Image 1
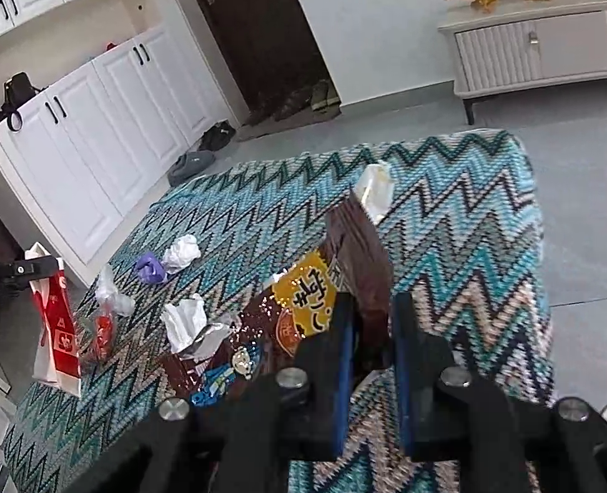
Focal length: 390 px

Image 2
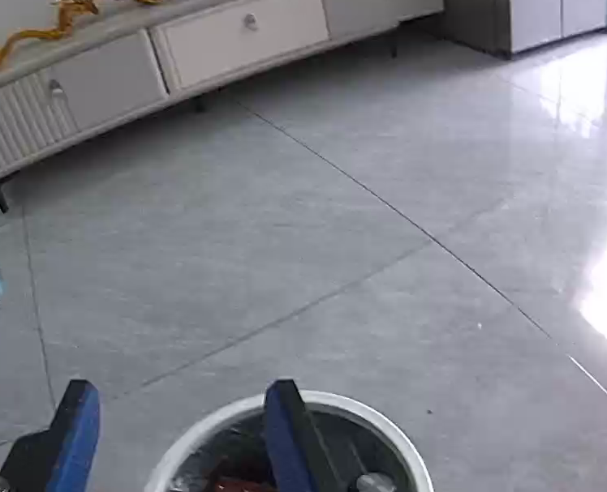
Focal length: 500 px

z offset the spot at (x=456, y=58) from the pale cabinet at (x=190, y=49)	14.0 inches
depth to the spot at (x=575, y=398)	26.7 inches
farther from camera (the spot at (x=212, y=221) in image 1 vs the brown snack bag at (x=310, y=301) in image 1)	the spot at (x=212, y=221) in image 1
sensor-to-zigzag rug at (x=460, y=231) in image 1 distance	11.9 inches
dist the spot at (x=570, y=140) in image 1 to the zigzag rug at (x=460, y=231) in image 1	40.5 inches
